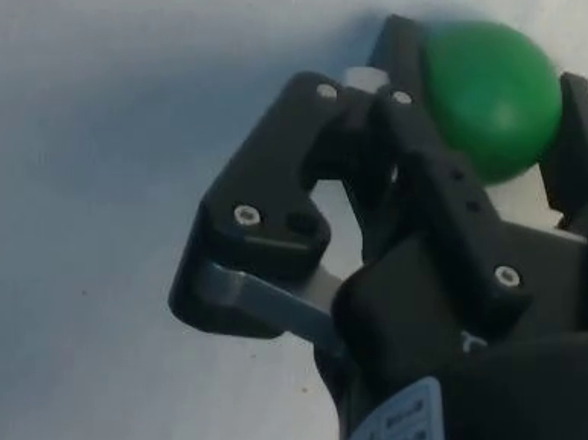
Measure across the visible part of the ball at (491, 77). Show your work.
True size ≈ 4.3 cm
Edge pixels: (487, 21), (501, 182)
Size in the image = √((501 − 487)² + (182 − 21)²) = 162 px
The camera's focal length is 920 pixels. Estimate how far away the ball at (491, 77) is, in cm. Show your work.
Depth = focal length × true size ÷ size in the image = 920 × 4.3 ÷ 162 = 24.4 cm
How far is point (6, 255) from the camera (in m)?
0.305
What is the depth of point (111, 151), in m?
0.283
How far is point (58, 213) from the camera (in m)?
0.296
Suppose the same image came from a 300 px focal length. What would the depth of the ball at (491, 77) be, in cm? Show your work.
Depth = focal length × true size ÷ size in the image = 300 × 4.3 ÷ 162 = 8.0 cm
